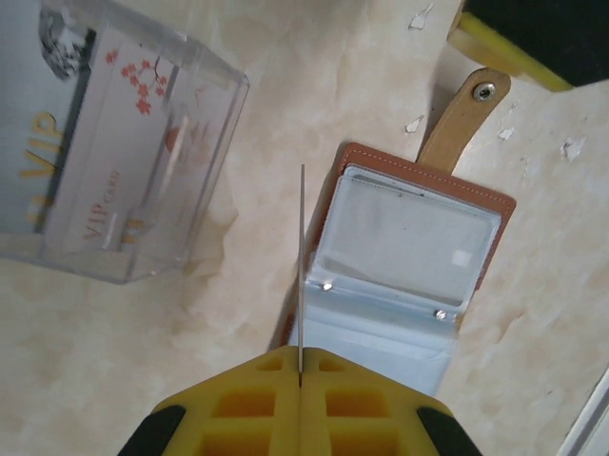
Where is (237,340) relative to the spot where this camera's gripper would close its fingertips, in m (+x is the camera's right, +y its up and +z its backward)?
(-0.036, -0.029, -0.123)

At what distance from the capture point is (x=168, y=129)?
163 millimetres

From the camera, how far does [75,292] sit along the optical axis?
0.659 ft

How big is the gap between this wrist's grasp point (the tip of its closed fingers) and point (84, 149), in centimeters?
11.5

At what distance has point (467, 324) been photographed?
0.23 m

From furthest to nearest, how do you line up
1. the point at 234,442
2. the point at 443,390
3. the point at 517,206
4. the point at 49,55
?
the point at 443,390, the point at 517,206, the point at 49,55, the point at 234,442

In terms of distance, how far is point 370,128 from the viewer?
199mm

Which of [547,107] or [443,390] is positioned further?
[443,390]

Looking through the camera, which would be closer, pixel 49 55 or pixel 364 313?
pixel 49 55

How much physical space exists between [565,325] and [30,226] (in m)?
0.30

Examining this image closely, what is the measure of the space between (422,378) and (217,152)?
173 millimetres

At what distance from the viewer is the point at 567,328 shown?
239 millimetres

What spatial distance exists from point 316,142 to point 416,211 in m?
0.07

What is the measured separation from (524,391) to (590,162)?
152 mm

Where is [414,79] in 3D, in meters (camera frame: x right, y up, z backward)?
(0.061, 0.080, -0.195)

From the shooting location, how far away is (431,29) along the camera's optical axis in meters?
0.19

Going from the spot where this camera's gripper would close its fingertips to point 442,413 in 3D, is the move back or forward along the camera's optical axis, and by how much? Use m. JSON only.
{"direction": "back", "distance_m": 0.032}

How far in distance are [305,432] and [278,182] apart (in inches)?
6.06

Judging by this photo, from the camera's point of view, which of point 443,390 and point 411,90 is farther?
point 443,390

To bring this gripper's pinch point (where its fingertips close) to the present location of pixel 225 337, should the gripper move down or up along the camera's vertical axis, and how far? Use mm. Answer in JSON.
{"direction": "down", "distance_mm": 27}

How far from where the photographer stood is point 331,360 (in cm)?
8.2

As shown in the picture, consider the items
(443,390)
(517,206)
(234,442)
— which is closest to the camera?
(234,442)

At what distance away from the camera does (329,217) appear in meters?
0.20

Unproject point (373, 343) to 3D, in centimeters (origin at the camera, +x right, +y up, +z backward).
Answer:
(4.2, -6.3, -21.0)

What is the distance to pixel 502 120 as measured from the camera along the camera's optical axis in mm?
205

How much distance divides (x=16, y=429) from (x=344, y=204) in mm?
228

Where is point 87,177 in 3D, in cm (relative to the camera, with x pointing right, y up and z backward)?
(-8.3, 2.1, -14.6)
